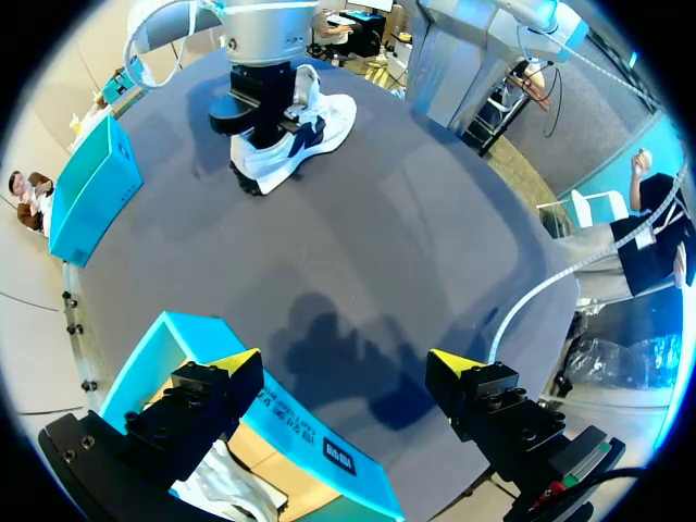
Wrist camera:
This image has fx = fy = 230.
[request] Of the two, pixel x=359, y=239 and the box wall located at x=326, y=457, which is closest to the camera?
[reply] box wall located at x=326, y=457
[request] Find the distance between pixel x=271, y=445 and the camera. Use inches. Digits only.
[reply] 6.3
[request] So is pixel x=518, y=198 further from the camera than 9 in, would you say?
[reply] yep
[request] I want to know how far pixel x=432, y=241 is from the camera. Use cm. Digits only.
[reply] 38.0
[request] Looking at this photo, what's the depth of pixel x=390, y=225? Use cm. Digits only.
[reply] 38.1
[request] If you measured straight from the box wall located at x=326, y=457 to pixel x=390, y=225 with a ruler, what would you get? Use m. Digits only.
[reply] 0.357
